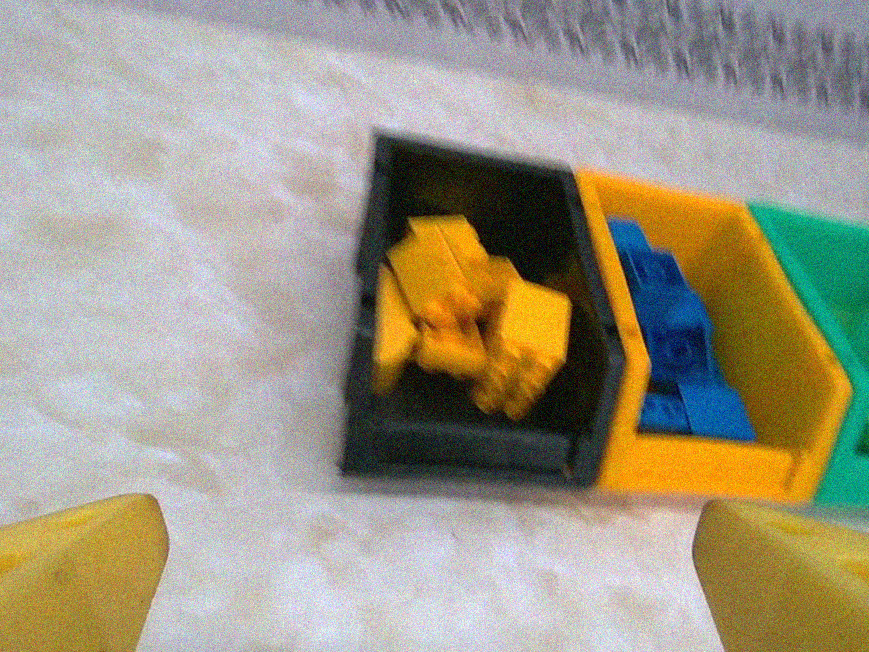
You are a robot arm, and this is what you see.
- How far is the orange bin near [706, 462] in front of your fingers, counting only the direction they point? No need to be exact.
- 14 cm
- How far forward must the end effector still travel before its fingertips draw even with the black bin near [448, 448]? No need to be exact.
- 12 cm
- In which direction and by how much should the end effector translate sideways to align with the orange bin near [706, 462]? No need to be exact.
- 14 cm to the right
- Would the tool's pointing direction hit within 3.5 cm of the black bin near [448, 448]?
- no
